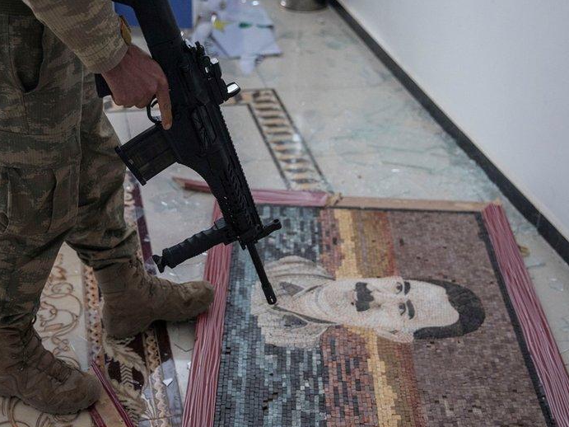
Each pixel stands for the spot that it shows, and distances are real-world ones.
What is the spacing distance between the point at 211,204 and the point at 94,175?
74 centimetres

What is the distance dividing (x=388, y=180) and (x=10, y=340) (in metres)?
1.36

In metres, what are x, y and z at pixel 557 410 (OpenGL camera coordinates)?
(0.59, -0.42, -1.61)

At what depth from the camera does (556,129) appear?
2.13 m

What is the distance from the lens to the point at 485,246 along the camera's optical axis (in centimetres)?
211

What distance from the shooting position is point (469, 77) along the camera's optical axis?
8.42 feet

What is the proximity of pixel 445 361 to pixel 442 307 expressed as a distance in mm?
195

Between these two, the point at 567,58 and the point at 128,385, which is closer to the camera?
the point at 128,385

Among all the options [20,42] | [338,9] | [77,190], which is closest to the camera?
[20,42]

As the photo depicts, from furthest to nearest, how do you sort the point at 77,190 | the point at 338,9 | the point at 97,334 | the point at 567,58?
the point at 338,9 > the point at 567,58 > the point at 97,334 > the point at 77,190

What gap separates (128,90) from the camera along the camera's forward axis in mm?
1213

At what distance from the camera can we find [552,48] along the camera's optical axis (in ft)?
6.92

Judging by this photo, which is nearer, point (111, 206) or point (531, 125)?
point (111, 206)

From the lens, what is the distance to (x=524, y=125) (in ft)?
7.47

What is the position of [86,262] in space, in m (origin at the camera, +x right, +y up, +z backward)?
(-0.45, -0.11, -1.65)

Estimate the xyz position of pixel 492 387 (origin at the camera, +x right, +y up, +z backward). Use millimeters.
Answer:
(460, -385, -1651)

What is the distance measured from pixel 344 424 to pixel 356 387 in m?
0.11

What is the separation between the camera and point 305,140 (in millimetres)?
2640

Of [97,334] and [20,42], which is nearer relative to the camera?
[20,42]

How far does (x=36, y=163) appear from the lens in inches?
51.1

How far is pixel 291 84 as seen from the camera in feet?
9.94

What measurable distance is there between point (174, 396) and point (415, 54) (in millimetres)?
1869

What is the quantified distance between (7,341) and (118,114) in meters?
1.38
